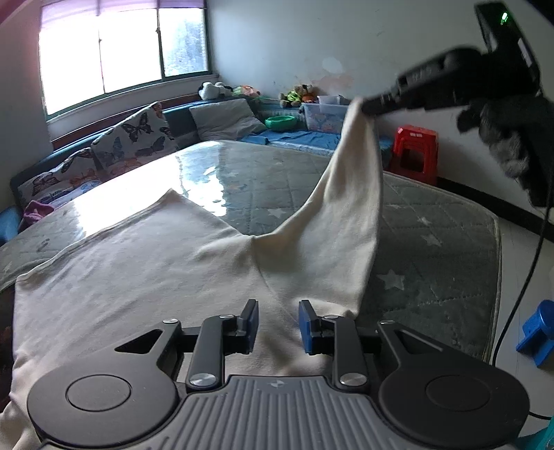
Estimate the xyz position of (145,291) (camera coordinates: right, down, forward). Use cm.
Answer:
(-11.4, 4.1, 19.9)

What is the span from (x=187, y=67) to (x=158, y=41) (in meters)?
0.537

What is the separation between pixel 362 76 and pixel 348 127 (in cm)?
197.1

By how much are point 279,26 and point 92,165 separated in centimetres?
203.4

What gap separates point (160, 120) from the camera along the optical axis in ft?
5.335

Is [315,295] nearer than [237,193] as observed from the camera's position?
Yes

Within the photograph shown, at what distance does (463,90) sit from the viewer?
138 millimetres

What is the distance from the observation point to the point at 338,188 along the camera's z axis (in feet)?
0.803

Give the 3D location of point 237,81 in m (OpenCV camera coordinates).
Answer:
(-0.459, -1.846, 2.479)

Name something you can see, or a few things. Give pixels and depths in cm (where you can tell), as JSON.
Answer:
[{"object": "black cable", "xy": [531, 270]}, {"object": "clear plastic box", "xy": [325, 116]}, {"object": "red stool", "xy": [416, 152], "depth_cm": 148.9}, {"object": "quilted grey table", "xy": [433, 242], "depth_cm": 23.9}, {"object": "cream garment", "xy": [139, 277], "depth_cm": 21.2}]

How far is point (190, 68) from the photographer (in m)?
2.419

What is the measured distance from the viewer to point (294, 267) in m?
0.217

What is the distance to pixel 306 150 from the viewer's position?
1548 millimetres

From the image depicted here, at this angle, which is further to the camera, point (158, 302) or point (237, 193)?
point (237, 193)

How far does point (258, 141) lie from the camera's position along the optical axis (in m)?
1.795

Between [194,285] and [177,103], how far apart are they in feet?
8.541

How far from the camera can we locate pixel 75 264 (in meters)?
0.235

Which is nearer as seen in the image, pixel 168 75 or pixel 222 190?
pixel 222 190
